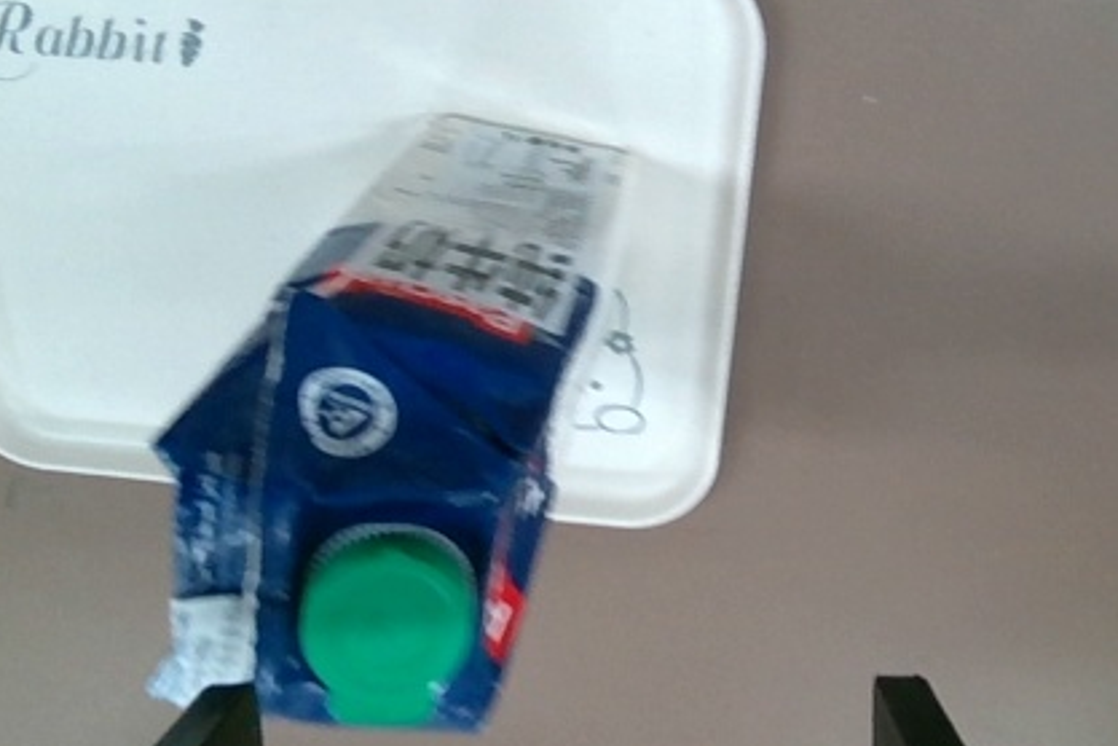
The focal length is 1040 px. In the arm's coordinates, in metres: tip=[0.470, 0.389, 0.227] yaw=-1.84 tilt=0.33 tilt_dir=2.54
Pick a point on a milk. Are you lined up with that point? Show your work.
Milk: pixel (403, 476)
Spot straight below the gripper: (667, 230)
Error right in the image ≈ -0.036 m
Error up in the image ≈ 0.017 m (measured parallel to the ground, though from here the point appears below the landing spot)
Image right, in the arm's axes = (cos(yaw), sin(yaw)) = (cos(-1.84), sin(-1.84)) = (-0.266, -0.964)
Image up, in the arm's axes = (-sin(yaw), cos(yaw)) = (0.964, -0.266)
Move = error right × image right + error up × image up = -0.036 × (-0.266, -0.964) + 0.017 × (0.964, -0.266) = (0.026, 0.030) m
Goal = tip + move = (0.470, 0.389) + (0.026, 0.030) = (0.496, 0.419) m
Length of the move = √(0.026² + 0.030²) = 0.040 m
Lined up (within 0.02 m)? 0.040 ≥ 0.02, so no
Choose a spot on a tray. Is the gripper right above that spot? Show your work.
Tray: pixel (95, 207)
Spot straight below the gripper: (667, 230)
Error right in the image ≈ -0.211 m
Error up in the image ≈ 0.004 m
Image right, in the arm's axes = (cos(yaw), sin(yaw)) = (cos(-1.84), sin(-1.84)) = (-0.266, -0.964)
Image up, in the arm's axes = (-sin(yaw), cos(yaw)) = (0.964, -0.266)
Move = error right × image right + error up × image up = -0.211 × (-0.266, -0.964) + 0.004 × (0.964, -0.266) = (0.060, 0.202) m
Goal = tip + move = (0.470, 0.389) + (0.060, 0.202) = (0.530, 0.591) m
Length of the move = √(0.060² + 0.202²) = 0.211 m
Lined up (within 0.02 m)? 0.211 ≥ 0.02, so no
